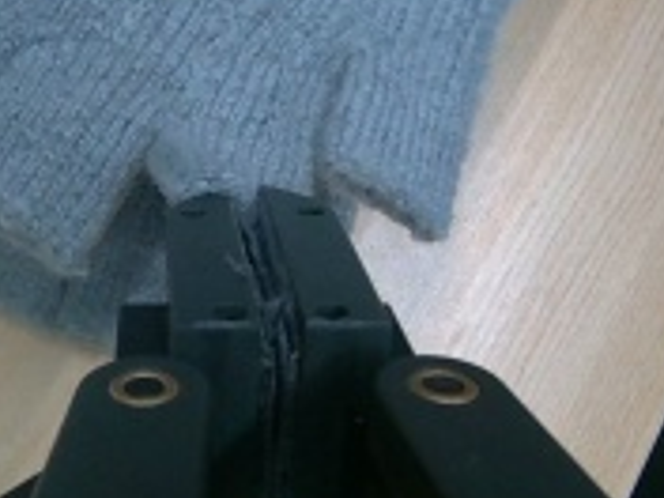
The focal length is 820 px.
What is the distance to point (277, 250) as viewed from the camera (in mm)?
101

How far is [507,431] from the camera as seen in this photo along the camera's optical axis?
73 millimetres

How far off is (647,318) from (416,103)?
0.09m

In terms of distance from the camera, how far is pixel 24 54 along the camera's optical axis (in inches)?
4.65

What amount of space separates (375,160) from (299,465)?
0.07 m

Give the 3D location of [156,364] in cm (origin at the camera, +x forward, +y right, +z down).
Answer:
(7.8, -1.7, 1.1)

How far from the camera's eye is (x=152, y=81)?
12.8 cm

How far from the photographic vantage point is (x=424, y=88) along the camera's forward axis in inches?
5.98

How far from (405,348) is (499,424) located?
0.02 meters

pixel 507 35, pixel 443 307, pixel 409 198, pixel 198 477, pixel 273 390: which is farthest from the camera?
pixel 507 35

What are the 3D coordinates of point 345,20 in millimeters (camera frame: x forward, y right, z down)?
(148, 2, -40)

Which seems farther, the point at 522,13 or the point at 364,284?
the point at 522,13

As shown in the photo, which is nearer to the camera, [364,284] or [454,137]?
[364,284]

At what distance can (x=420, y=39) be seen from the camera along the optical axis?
6.05 inches

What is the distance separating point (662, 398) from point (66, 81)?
0.15 metres

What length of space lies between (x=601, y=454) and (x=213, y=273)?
13.4 centimetres

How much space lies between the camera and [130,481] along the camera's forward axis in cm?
6.2

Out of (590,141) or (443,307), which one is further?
(590,141)

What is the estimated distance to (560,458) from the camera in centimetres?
7.0

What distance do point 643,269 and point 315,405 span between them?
14.6 centimetres

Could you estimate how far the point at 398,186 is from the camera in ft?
0.47

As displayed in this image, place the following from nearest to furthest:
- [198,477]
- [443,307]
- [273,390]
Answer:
[198,477], [273,390], [443,307]

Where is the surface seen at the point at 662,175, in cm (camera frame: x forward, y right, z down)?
(21.8, 7.9, -1.8)
